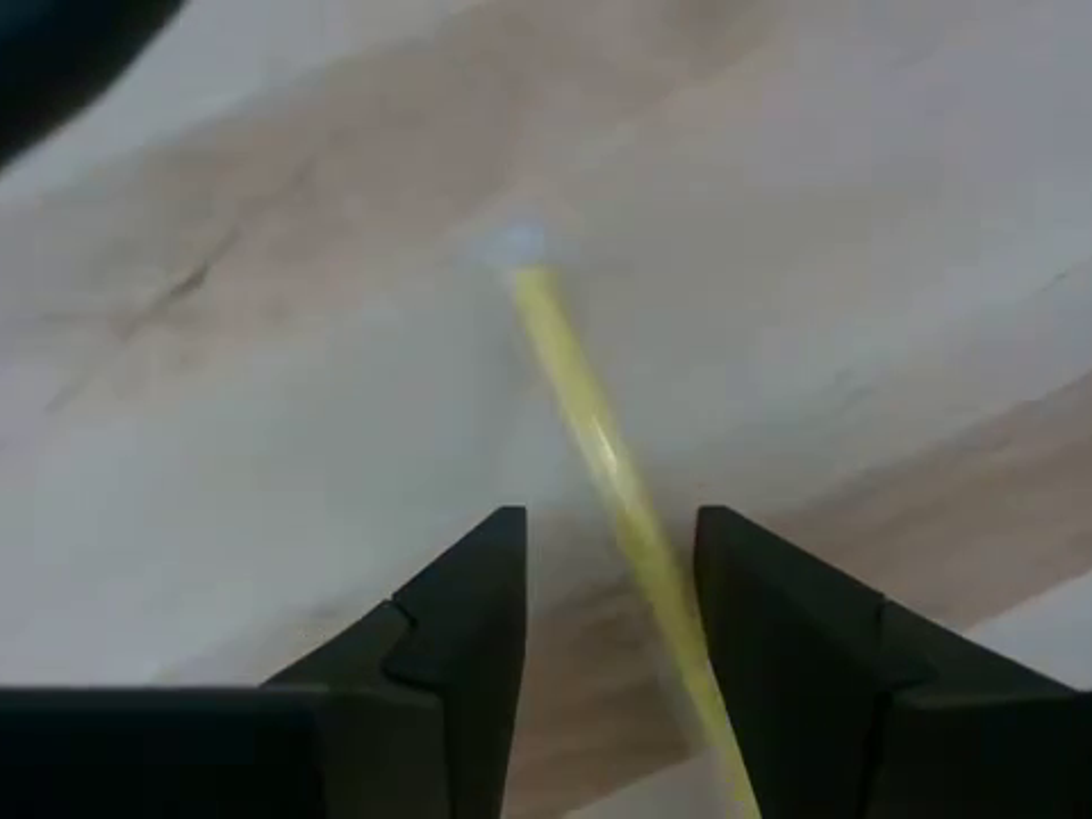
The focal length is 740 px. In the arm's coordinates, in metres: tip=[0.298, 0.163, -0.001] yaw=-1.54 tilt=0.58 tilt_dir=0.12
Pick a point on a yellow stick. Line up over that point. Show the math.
Yellow stick: pixel (551, 333)
Where the gripper would land: (615, 547)
Offset right in the image ≈ -0.010 m
Offset up in the image ≈ 0.033 m
Image right, in the arm's axes = (cos(yaw), sin(yaw)) = (cos(-1.54), sin(-1.54)) = (0.031, -1.000)
Image up, in the arm's axes = (-sin(yaw), cos(yaw)) = (1.000, 0.031)
Move = offset right · image right + offset up · image up = -0.010 · (0.031, -1.000) + 0.033 · (1.000, 0.031) = (0.033, 0.011) m
Target = tip + move = (0.298, 0.163) + (0.033, 0.011) = (0.331, 0.174) m
Distance to move = √(0.033² + 0.011²) = 0.035 m
Already lined up (within 0.02 m)? 0.035 ≥ 0.02, so no
